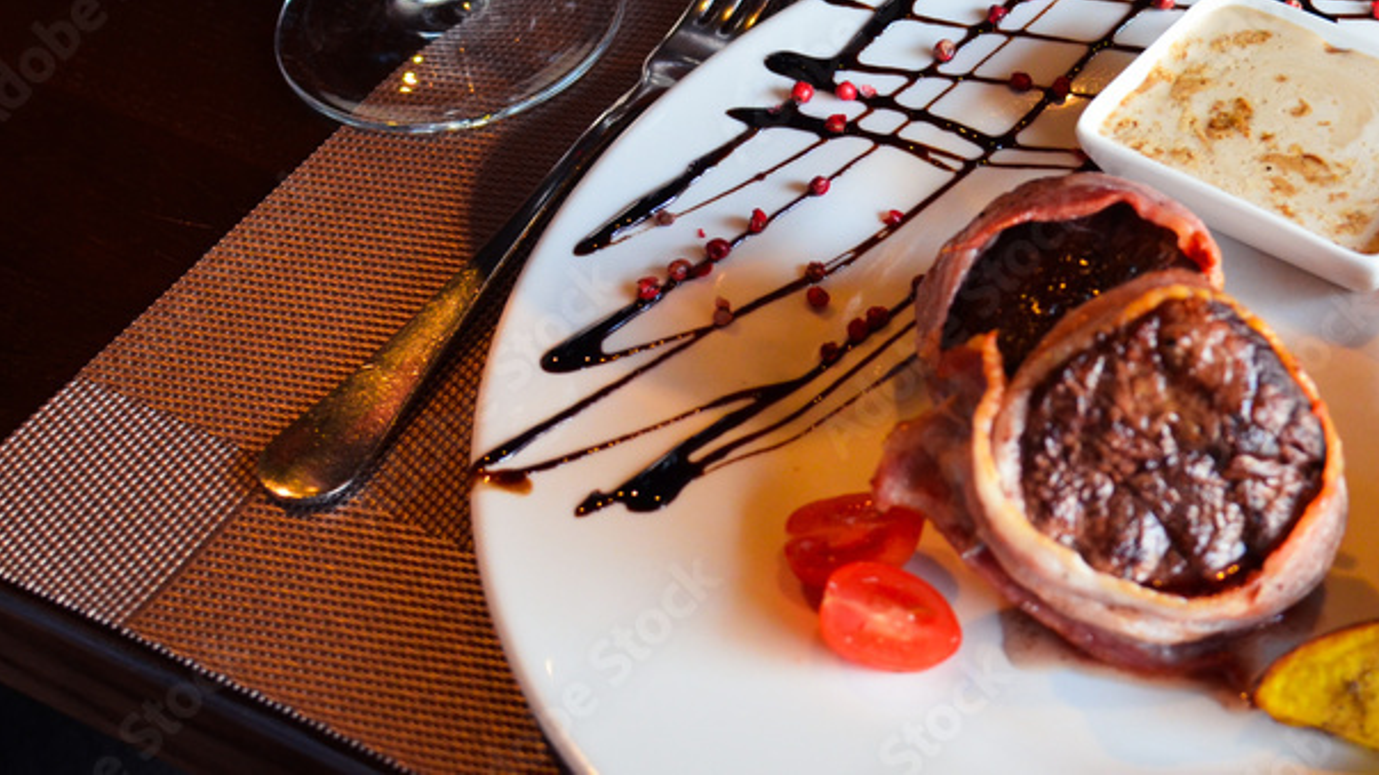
Straight-line distance, the surface at (37, 396) to the square white sauce bowl located at (1300, 136): 23.6 cm.
Of the square white sauce bowl located at (1300, 136) and the bacon wrap around meat located at (1059, 574), the camera is farther from the square white sauce bowl.
From where the picture was taken, the silver fork located at (440, 321) is about 54.9 cm away.
